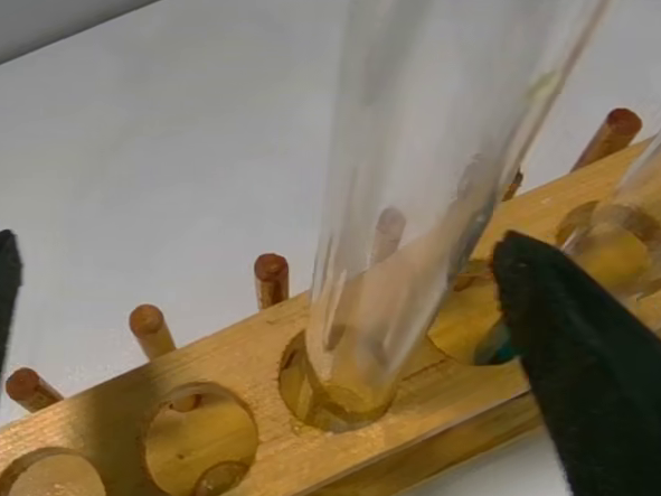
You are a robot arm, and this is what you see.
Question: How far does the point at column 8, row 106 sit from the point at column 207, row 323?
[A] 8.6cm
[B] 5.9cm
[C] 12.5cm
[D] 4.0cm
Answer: [C]

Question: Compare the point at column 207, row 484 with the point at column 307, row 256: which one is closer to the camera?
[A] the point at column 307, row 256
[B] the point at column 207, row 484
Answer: [B]

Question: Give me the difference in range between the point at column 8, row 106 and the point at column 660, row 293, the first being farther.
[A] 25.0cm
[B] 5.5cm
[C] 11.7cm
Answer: [C]

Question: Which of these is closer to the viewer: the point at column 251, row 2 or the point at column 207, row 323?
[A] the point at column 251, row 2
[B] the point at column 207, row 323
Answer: [B]

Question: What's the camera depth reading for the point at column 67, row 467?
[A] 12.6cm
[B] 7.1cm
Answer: [A]

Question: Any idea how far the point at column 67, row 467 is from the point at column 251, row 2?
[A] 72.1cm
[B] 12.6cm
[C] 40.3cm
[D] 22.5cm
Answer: [D]

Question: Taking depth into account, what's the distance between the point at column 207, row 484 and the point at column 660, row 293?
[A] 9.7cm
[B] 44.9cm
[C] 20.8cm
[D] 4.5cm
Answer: [A]

